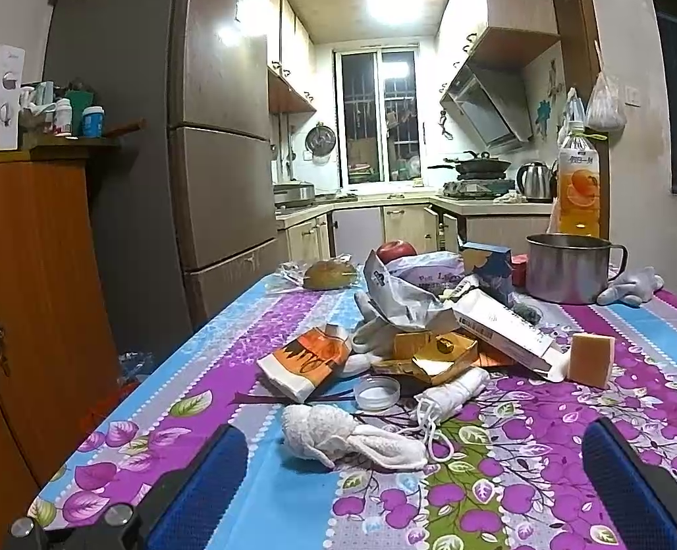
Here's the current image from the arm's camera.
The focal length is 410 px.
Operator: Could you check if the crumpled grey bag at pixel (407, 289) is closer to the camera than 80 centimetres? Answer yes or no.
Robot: Yes.
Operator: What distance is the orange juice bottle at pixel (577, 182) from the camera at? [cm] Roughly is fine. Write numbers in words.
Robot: Sixty-three centimetres.
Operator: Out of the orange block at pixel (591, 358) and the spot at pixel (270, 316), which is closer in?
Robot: The orange block at pixel (591, 358).
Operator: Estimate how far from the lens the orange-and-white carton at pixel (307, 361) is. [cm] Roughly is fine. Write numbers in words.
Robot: Thirty-eight centimetres.
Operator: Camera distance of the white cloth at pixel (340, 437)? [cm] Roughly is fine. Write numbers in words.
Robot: Twenty-five centimetres.
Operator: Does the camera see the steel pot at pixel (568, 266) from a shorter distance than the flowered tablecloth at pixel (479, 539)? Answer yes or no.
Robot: No.
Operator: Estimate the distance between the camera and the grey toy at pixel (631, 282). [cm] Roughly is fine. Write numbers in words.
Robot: Forty-nine centimetres.
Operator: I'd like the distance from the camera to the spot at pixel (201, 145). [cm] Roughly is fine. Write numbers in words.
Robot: Ninety-three centimetres.
